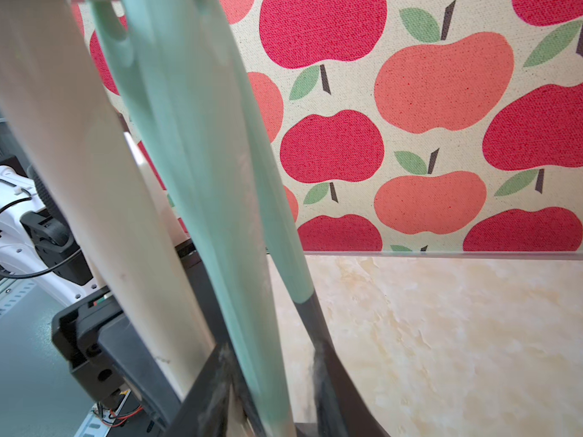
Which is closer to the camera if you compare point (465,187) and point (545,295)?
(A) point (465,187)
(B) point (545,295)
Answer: B
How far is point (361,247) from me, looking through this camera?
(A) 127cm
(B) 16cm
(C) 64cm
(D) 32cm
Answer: C
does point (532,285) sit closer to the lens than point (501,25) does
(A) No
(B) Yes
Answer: A
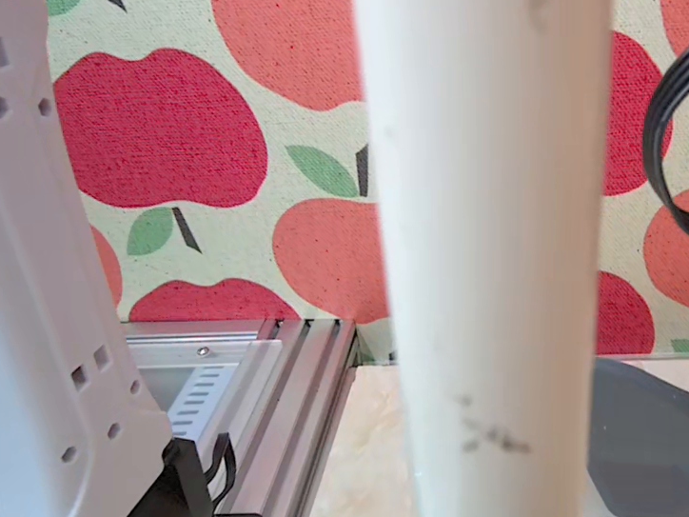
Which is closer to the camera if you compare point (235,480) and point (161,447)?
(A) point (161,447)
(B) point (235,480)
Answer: A
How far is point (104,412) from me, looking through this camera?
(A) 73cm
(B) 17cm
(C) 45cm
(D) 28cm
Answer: D
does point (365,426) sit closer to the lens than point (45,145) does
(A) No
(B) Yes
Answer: A
